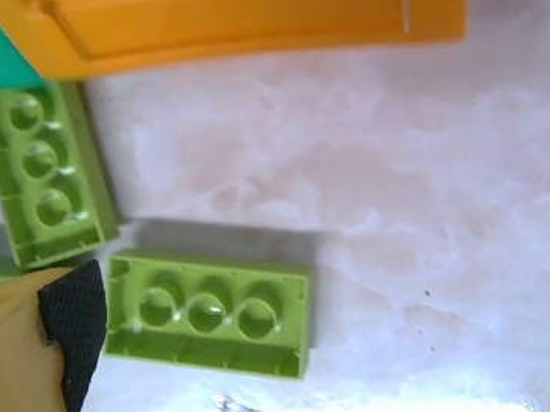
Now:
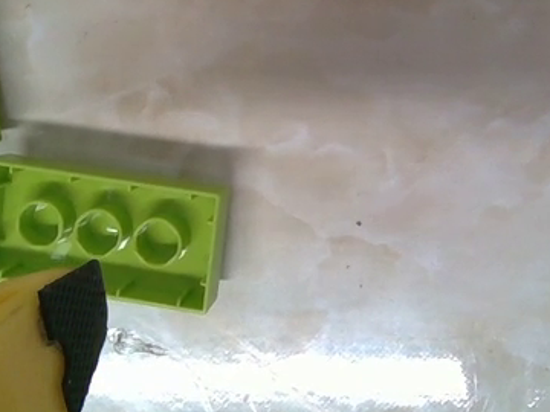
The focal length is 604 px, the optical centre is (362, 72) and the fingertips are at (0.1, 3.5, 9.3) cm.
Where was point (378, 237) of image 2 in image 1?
[445, 304]
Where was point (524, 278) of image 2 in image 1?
out of view
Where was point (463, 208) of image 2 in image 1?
[519, 274]
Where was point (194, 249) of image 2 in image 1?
[287, 324]
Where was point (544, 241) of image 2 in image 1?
out of view
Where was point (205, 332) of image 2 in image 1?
[299, 396]
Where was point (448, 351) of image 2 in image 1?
[515, 406]
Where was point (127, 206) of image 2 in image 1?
[228, 288]
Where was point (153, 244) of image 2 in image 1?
[252, 321]
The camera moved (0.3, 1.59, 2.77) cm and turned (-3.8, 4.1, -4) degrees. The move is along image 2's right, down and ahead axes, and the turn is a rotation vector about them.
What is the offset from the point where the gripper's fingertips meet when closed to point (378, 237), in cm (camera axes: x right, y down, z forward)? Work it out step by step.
Same point in image 1: (445, 304)
Lens distortion: small, but the parallax is too slight for a reliable depth
Depth by eye ≈ 16.3 cm
Right of the camera = (x − centre x) × depth / focal length = (378 − 362) × 16.3 / 604 = 0.4 cm
Down from the camera = (y − centre y) × depth / focal length = (237 − 72) × 16.3 / 604 = 4.5 cm
From the fingertips = (right, down, depth) − fingertips = (0.4, 4.5, 16.3) − (0.1, 3.5, 9.3) = (0.3, 1.0, 7.0) cm
Between the fingers? no
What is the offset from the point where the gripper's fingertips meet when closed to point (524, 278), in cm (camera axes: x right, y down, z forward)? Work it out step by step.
Same point in image 1: out of view, so can't triangulate
Depth by eye ≈ 16.1 cm
Right of the camera = (x − centre x) × depth / focal length = (524 − 362) × 16.1 / 604 = 4.3 cm
Down from the camera = (y − centre y) × depth / focal length = (278 − 72) × 16.1 / 604 = 5.5 cm
From the fingertips = (right, down, depth) − fingertips = (4.3, 5.5, 16.1) − (0.1, 3.5, 9.3) = (4.2, 2.0, 6.8) cm
Between the fingers? no
